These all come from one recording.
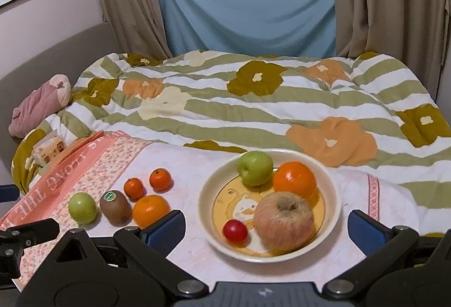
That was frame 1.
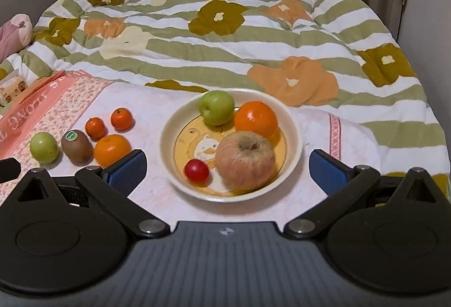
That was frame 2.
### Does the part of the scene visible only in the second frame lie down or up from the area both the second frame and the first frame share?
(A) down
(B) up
A

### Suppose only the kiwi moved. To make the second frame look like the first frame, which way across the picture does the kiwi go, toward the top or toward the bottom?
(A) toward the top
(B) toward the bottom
B

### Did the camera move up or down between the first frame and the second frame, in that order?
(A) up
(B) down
B

